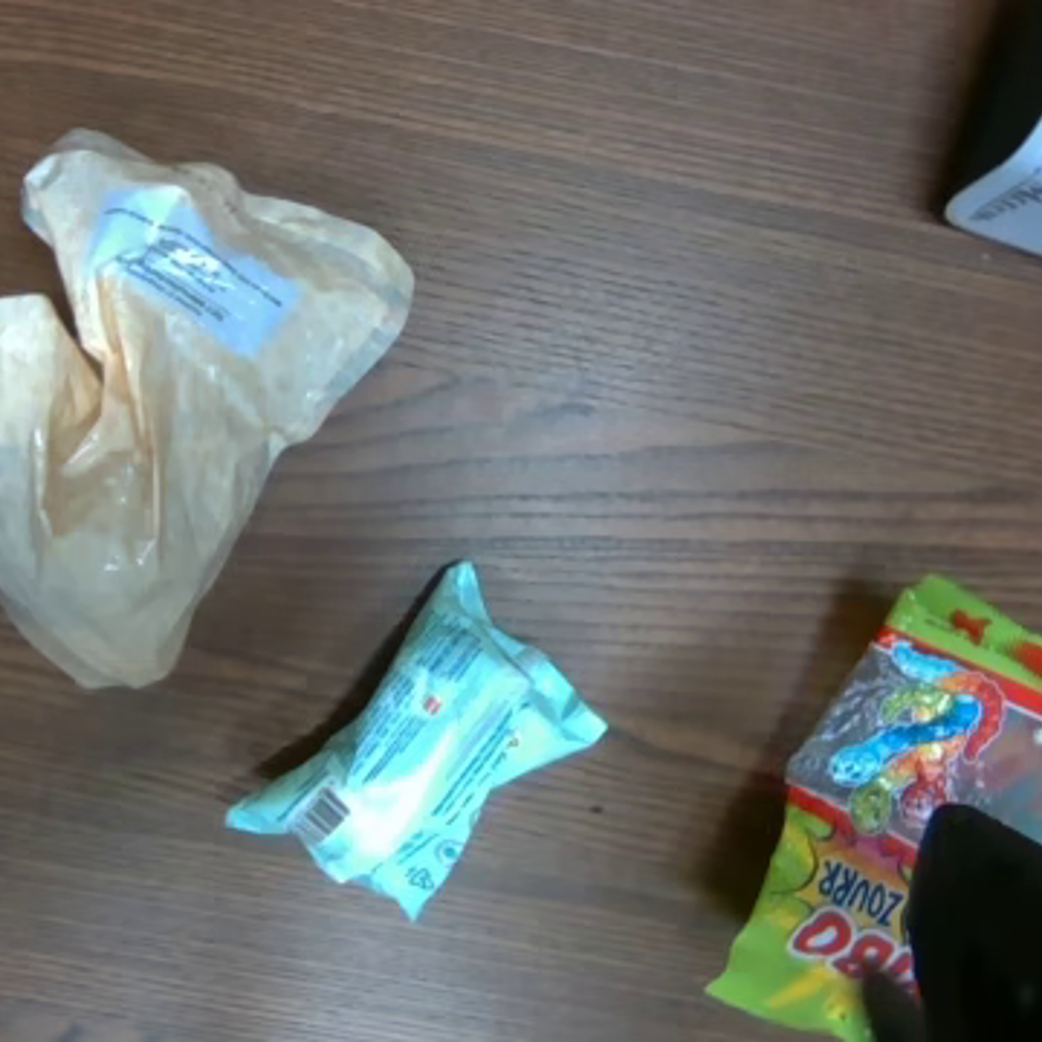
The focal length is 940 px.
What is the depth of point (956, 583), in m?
0.389
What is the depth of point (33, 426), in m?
0.297
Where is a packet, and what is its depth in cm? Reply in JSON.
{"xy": [479, 713], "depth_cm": 34.2}
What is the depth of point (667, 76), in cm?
36.8
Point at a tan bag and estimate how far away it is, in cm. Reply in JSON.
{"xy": [88, 467], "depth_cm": 30.7}
